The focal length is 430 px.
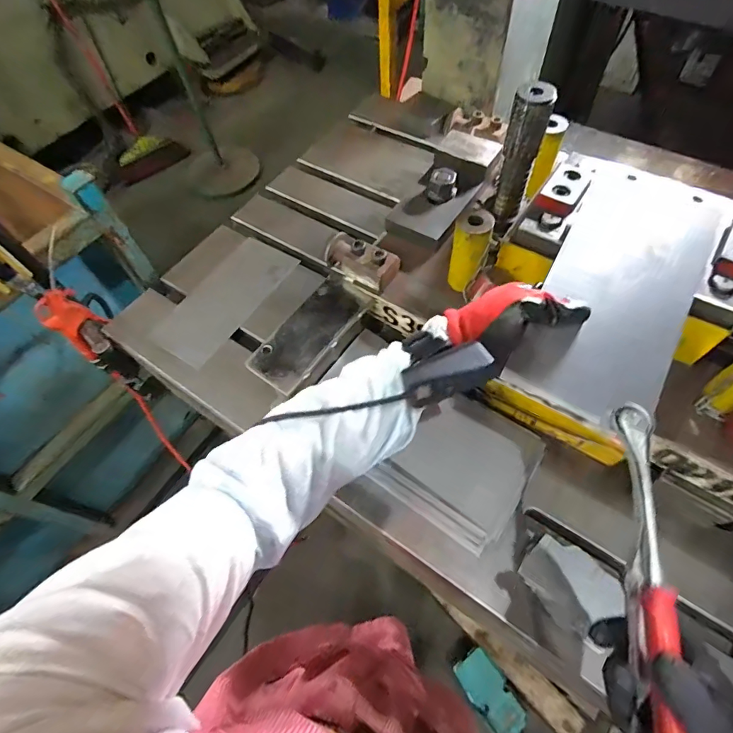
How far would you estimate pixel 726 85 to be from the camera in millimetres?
2034

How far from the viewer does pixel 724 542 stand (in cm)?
50.3

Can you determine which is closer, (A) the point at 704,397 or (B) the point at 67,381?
(A) the point at 704,397

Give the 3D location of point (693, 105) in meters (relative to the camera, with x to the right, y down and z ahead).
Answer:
(1.590, -1.273, 2.087)

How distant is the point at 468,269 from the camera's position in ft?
1.614

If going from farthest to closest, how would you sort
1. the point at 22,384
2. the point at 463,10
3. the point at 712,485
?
the point at 22,384 → the point at 463,10 → the point at 712,485

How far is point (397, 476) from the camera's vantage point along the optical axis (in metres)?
0.529

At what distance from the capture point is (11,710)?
16.0 cm

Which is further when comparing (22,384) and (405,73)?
(405,73)

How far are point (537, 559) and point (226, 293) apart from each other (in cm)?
59.8

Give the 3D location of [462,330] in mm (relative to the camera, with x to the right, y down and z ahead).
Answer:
(82, -30, 365)

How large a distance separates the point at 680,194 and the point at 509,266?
198mm

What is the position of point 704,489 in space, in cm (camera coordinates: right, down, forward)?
(34.7, 12.7, 44.0)

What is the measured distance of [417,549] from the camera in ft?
1.687

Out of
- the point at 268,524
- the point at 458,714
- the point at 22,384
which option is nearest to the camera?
the point at 268,524

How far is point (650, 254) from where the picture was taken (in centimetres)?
41.7

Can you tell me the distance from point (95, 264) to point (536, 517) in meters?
0.947

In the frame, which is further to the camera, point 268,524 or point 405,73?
point 405,73

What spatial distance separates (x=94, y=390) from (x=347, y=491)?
2.884 ft

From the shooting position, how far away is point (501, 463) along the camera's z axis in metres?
0.514

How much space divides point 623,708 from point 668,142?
8.955 feet

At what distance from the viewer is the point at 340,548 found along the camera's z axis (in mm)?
1298

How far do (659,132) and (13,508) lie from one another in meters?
3.012
